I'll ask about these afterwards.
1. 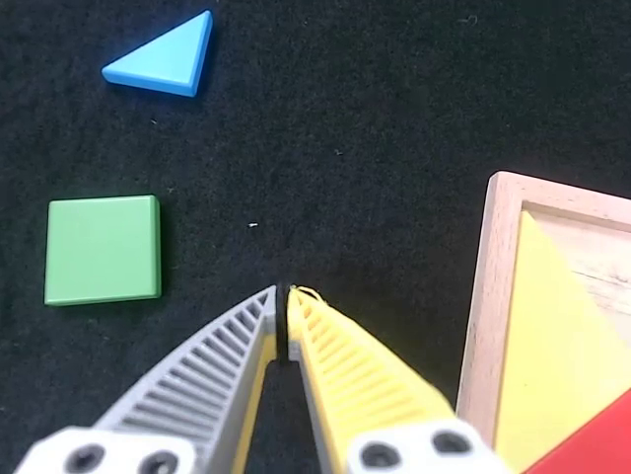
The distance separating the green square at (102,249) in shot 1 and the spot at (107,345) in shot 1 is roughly 3 cm.
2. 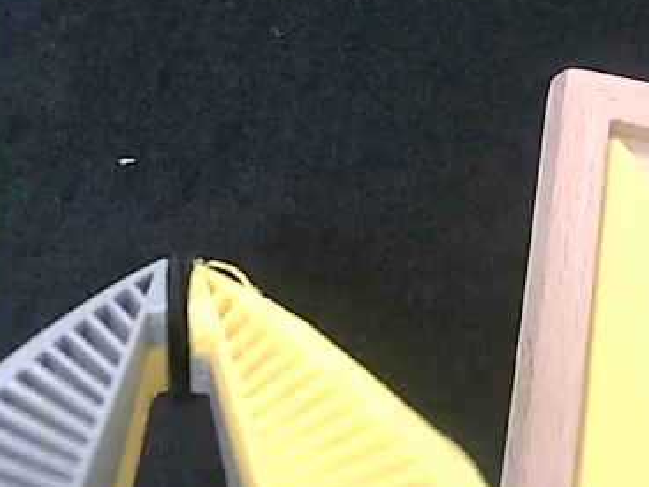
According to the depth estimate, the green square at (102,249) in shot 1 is 15 cm from the camera.
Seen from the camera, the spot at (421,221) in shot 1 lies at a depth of 17 cm.
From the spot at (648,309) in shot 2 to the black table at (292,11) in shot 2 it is 10 cm.
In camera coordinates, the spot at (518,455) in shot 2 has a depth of 17 cm.
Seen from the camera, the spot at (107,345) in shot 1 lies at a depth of 15 cm.
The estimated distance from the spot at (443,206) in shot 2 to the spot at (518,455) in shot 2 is 5 cm.
